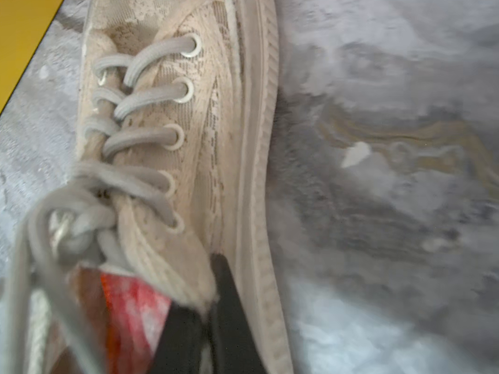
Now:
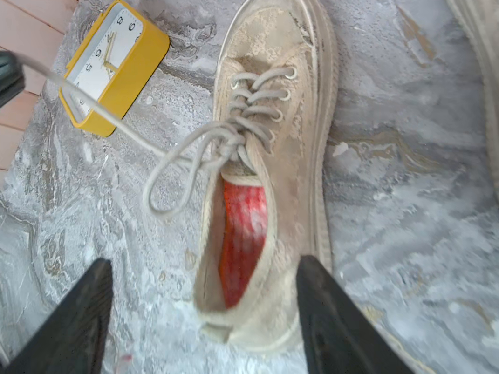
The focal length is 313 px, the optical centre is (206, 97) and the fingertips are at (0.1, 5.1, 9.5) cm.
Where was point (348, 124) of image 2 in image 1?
[369, 108]
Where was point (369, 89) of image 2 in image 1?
[406, 43]
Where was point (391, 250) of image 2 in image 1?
[461, 348]
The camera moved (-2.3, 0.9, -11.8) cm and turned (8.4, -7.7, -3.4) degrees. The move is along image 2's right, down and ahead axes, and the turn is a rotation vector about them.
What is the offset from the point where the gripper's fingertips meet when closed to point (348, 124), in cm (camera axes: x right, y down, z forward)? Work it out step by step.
Match in image 1: (369, 108)
Lens distortion: small
Corrected for the turn = (369, 108) rotated by (-8.4, 7.7, 3.4) degrees = (428, 170)
Disparity in x = 428 - 348 = 80 px
Pixels from centre = 428 - 206 = 222 px
Depth = (focal length * move right - pixels from centre * move ahead) / disparity = (313 * (-2.3) - 222 * (-11.8)) / 80 = (-719.9 - (-2619.6)) / 80 = 1899.7 / 80 = 23.7 cm
Right of the camera ≈ 10.8 cm
Down from the camera ≈ 1.9 cm
From the fingertips = (right, down, depth) - fingertips = (10.8, 1.9, 23.7) - (0.1, 5.1, 9.5) = (10.7, -3.2, 14.2) cm
Would closing now pinch that exact spot? no
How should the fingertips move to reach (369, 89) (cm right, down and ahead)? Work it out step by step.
Match in image 1: (406, 43)
Lens distortion: small
Corrected for the turn = (406, 43) rotated by (-8.4, 7.7, 3.4) degrees = (470, 101)
Disparity in x = 470 - 369 = 101 px
Pixels from centre = 470 - 206 = 264 px
Depth = (focal length * move right - pixels from centre * move ahead) / disparity = (313 * (-2.3) - 264 * (-11.8)) / 101 = (-719.9 - (-3115.2)) / 101 = 2395.3 / 101 = 23.7 cm
Right of the camera = (x - centre x) * depth / focal length = (369 - 206) * 23.7 / 313 = 12.3 cm
Down from the camera = (y - centre y) * depth / focal length = (89 - 97) * 23.7 / 313 = -0.6 cm
From the fingertips = (right, down, depth) - fingertips = (12.3, -0.6, 23.7) - (0.1, 5.1, 9.5) = (12.2, -5.7, 14.2) cm
Would closing now pinch that exact spot? no
